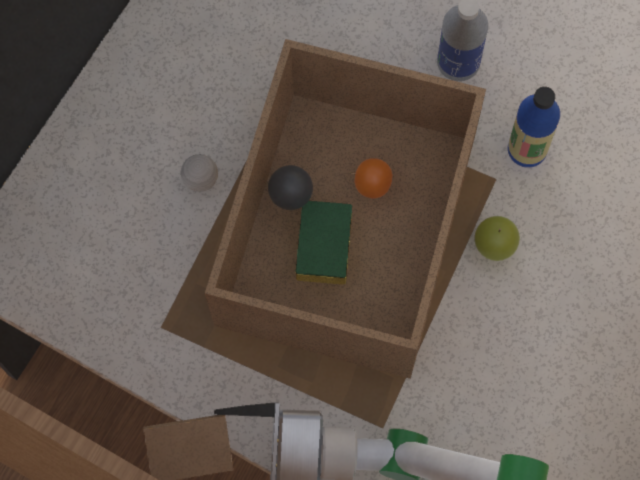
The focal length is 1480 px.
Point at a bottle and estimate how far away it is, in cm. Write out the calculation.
Position in the image: (462, 41)
Opposite edges: (441, 36), (484, 43)
Span in pixels = √((484 - 441)² + (43 - 36)²) = 44 px
Real span ≈ 6.6 cm
Distance = focal length · real span / span in pixels = 1480 · 6.6 / 44 = 222.0 cm
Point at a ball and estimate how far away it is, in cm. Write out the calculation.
Position in the image: (290, 187)
Opposite edges: (268, 187), (312, 187)
Span in pixels = 312 - 268 = 44 px
Real span ≈ 6.4 cm
Distance = focal length · real span / span in pixels = 1480 · 6.4 / 44 = 215.3 cm
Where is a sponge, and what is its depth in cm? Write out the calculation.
Position in the image: (324, 242)
Opposite edges: (320, 282), (327, 202)
Span in pixels = √((327 - 320)² + (282 - 202)²) = 80 px
Real span ≈ 12.1 cm
Distance = focal length · real span / span in pixels = 1480 · 12.1 / 80 = 223.8 cm
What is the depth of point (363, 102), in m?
2.253
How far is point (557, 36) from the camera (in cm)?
233.4
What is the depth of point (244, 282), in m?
2.203
